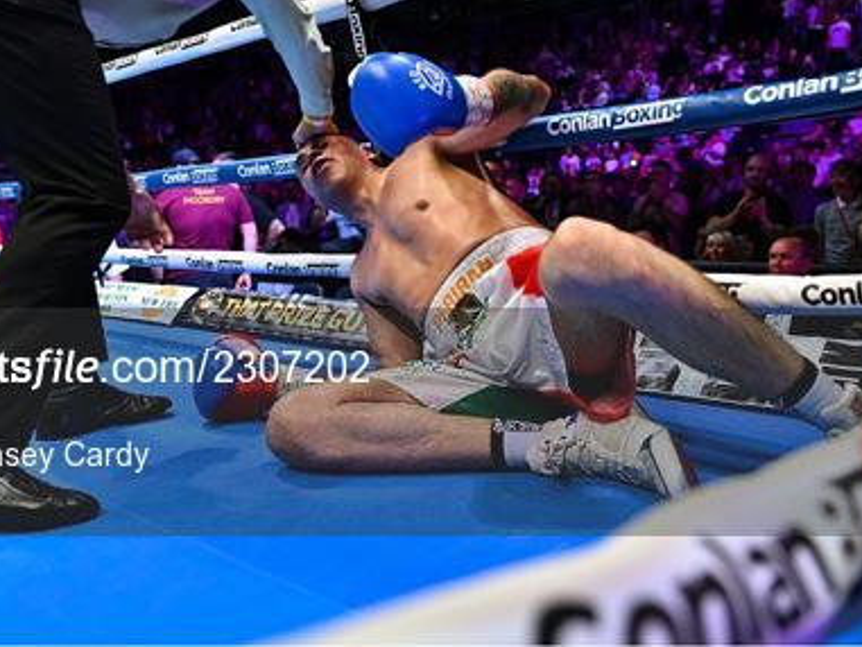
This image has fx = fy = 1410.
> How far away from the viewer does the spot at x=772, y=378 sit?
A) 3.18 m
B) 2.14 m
B) 2.14 m
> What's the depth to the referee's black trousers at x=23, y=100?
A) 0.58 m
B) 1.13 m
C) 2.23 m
C) 2.23 m
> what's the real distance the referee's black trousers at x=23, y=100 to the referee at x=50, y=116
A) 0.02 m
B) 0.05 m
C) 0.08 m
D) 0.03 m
B) 0.05 m
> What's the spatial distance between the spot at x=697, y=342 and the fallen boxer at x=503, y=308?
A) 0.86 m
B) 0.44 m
B) 0.44 m
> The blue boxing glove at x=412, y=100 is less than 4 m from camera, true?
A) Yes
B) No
A) Yes
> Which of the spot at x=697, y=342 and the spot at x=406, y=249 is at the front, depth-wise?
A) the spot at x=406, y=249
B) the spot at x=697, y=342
B) the spot at x=697, y=342
